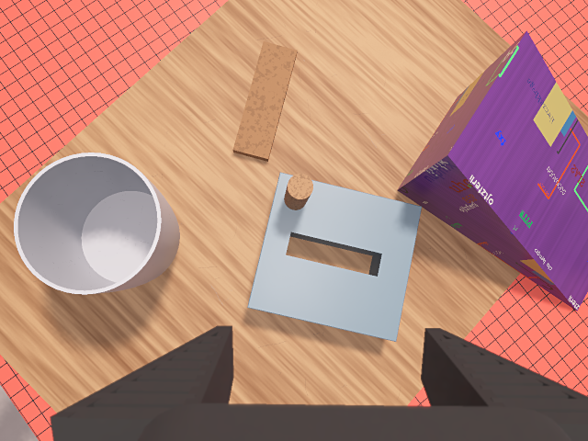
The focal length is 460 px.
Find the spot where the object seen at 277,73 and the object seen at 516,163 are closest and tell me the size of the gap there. about 10 cm
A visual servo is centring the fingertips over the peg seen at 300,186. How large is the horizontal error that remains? about 8 cm
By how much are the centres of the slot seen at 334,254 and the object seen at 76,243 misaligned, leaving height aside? about 14 cm
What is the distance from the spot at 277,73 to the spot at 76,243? about 19 cm
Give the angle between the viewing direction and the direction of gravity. about 9 deg
